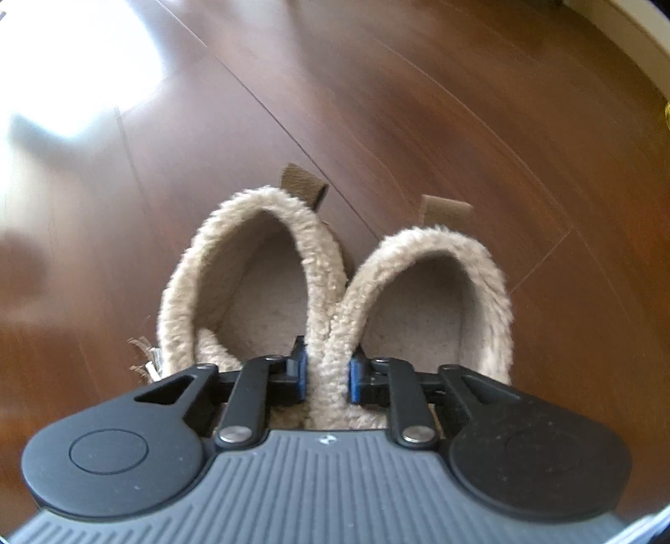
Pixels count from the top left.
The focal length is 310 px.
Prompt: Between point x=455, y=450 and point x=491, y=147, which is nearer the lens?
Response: Point x=455, y=450

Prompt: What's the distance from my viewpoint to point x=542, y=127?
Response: 260 mm

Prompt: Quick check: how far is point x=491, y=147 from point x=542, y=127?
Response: 85 mm

